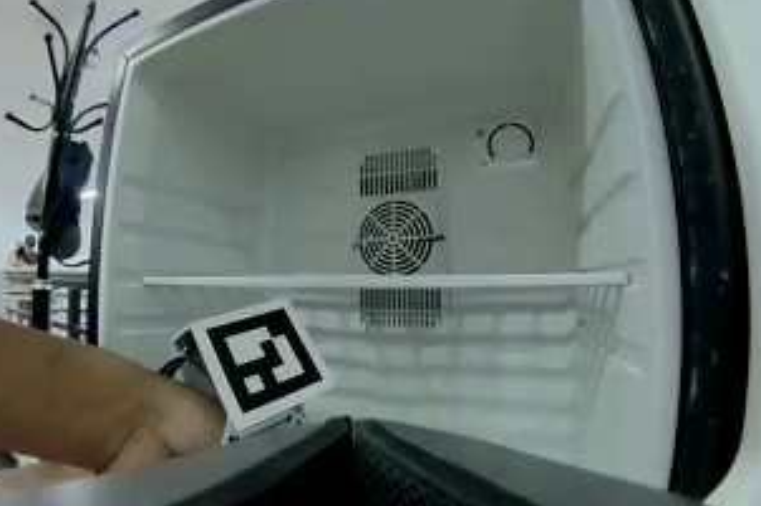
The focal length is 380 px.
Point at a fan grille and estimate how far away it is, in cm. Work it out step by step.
Pixel: (399, 237)
Edges: (363, 221), (429, 257)
Size in the image = √((429 - 363)² + (257 - 221)²) = 75 px
Physical size ≈ 8.0 cm
Distance from the camera = focal length × physical size / size in the image = 380 × 8.0 / 75 = 40.5 cm
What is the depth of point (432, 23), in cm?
26.5
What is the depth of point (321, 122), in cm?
42.3
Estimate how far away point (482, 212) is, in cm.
36.1
